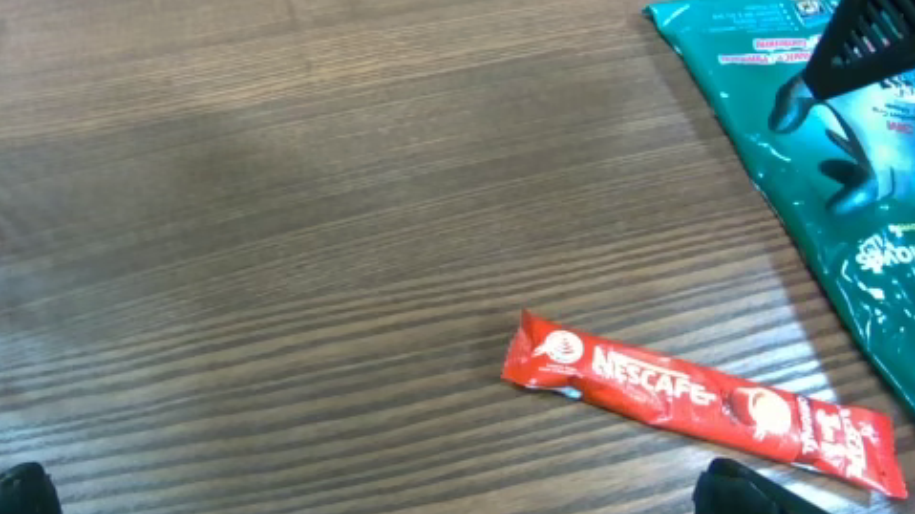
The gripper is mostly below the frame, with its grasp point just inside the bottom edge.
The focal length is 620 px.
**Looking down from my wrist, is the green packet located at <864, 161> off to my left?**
No.

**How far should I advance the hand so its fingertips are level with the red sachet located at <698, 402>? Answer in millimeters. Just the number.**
127

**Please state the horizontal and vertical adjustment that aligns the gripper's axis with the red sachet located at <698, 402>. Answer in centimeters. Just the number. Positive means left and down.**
[-12.6, 8.0]

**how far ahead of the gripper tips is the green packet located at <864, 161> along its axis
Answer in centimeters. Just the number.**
22.2

